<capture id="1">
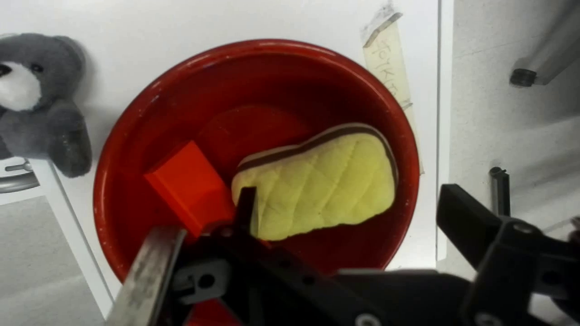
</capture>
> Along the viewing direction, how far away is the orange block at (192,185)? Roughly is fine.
Around 18 cm
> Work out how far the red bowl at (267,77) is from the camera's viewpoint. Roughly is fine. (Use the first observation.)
Around 17 cm
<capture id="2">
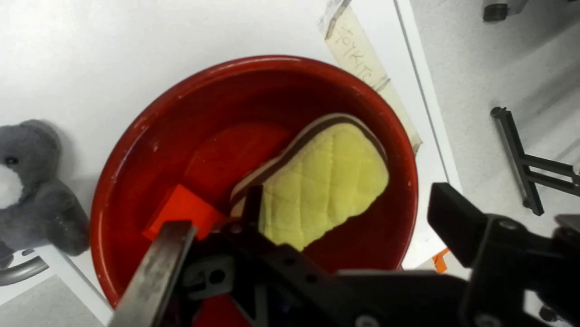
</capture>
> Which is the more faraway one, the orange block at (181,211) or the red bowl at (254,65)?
The orange block
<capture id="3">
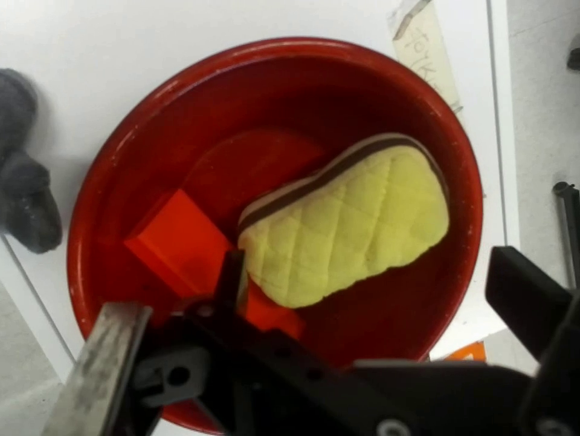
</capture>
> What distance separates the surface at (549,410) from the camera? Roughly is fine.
Around 7 cm
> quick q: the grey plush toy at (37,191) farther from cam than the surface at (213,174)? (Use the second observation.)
No
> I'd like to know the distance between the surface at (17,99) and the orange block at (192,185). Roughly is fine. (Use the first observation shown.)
Around 8 cm
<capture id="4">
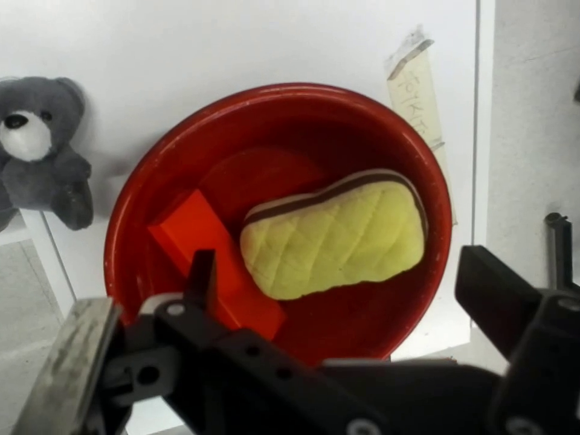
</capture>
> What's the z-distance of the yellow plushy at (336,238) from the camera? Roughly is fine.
Around 20 cm
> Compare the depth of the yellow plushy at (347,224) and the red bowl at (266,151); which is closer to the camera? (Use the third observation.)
The yellow plushy
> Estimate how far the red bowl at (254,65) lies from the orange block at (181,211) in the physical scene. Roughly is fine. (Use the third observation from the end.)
Around 8 cm
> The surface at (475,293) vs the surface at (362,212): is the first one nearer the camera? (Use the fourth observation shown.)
Yes
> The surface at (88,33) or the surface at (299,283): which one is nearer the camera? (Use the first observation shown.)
The surface at (299,283)
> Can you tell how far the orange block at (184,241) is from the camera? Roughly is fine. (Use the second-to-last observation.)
Around 18 cm
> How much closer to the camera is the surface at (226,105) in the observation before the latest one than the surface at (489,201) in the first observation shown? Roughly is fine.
122 cm
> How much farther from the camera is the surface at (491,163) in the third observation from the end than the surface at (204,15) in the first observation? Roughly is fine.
120 cm
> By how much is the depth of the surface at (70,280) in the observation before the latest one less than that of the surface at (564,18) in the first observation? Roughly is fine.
102 cm
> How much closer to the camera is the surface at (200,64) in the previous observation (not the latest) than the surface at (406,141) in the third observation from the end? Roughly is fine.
3 cm
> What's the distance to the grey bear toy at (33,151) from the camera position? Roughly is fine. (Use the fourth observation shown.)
Around 17 cm
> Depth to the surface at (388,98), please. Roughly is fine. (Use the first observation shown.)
Around 16 cm
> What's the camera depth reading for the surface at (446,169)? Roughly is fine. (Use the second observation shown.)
Around 25 cm
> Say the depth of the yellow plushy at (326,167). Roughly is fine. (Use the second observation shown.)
Around 15 cm
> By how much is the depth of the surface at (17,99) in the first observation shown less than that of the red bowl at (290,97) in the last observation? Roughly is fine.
4 cm
